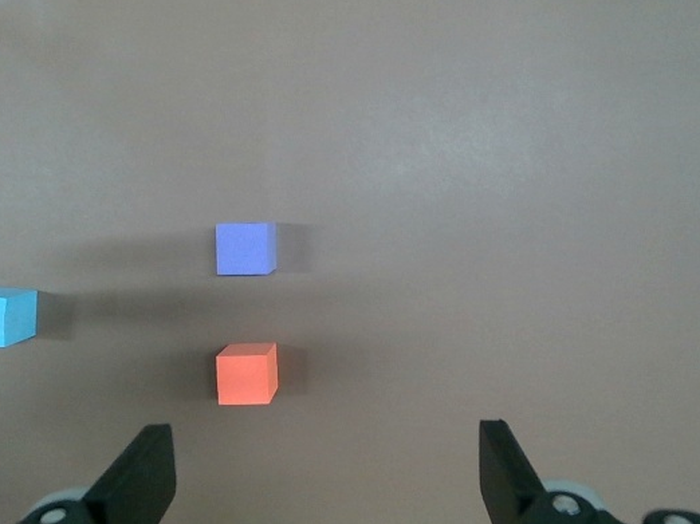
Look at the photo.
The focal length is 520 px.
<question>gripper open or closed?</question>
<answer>Open</answer>
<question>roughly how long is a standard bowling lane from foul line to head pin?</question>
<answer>About 60 feet (18.3 m)</answer>
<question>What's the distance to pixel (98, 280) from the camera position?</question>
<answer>69.0 centimetres</answer>
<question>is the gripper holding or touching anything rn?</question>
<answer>No, nothing</answer>
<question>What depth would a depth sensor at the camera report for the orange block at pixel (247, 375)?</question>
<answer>62.8 centimetres</answer>
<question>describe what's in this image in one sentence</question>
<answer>Three colored cubes, one blue-purple, one orange-red and one light blue cut off at the left edge, sit on a plain gray-brown surface, with dark gripper fingers at the bottom.</answer>
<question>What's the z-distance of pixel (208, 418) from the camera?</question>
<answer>70.4 centimetres</answer>
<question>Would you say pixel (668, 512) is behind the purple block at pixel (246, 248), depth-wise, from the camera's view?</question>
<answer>nope</answer>
